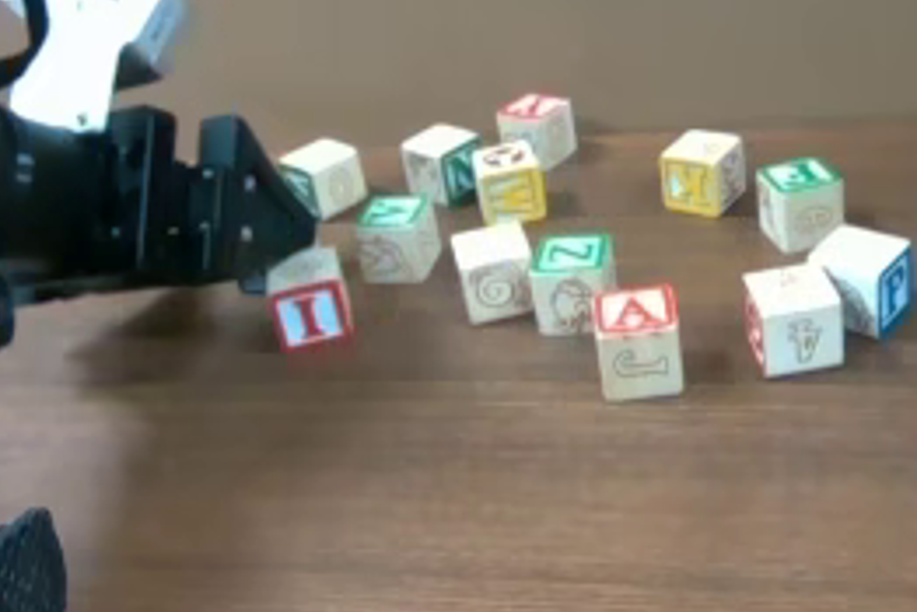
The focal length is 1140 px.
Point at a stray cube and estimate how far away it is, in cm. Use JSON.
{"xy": [869, 260], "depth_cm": 43.6}
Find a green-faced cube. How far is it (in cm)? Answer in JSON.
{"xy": [572, 271], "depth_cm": 45.7}
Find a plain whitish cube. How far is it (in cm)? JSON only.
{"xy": [488, 246], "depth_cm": 48.0}
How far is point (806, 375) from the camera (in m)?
0.424
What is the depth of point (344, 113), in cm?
66.7
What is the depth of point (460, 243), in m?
0.485
